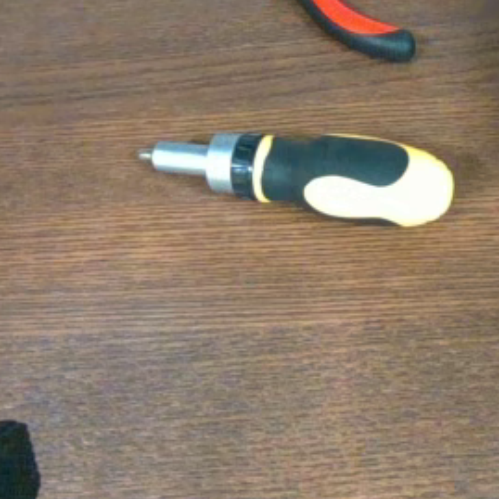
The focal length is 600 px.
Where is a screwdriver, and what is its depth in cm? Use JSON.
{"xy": [360, 179], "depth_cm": 19.7}
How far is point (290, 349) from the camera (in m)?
0.201
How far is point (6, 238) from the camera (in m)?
0.228
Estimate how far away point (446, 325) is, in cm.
20.2
